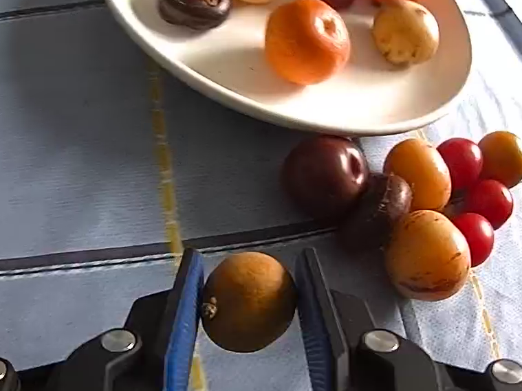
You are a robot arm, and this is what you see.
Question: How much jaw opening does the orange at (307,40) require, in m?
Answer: Around 0.046 m

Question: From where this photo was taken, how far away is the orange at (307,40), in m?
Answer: Around 0.204 m

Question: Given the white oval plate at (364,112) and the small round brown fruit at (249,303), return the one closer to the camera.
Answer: The small round brown fruit

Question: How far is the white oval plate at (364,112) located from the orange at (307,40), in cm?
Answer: Around 5.7 cm

